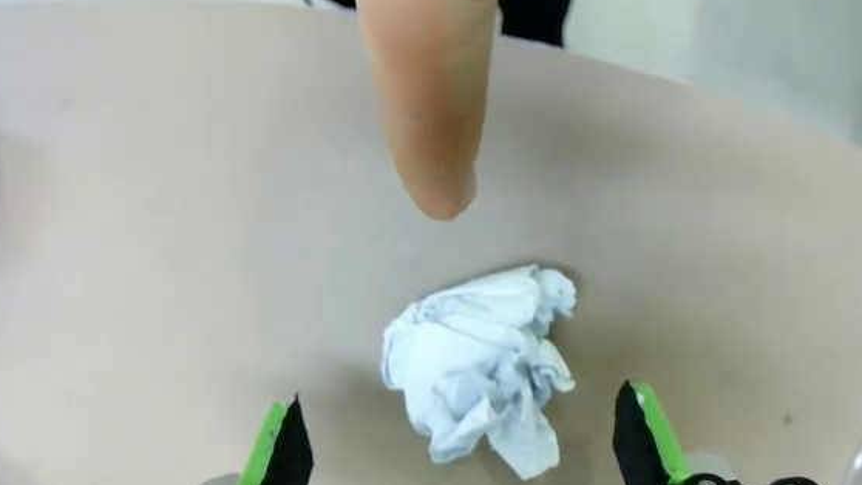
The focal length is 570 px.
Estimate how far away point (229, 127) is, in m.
0.181
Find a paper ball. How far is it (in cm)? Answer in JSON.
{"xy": [481, 363], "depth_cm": 14.6}
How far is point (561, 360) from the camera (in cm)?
15.7
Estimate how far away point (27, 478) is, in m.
0.203
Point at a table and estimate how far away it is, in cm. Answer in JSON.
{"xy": [155, 218], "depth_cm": 18.6}
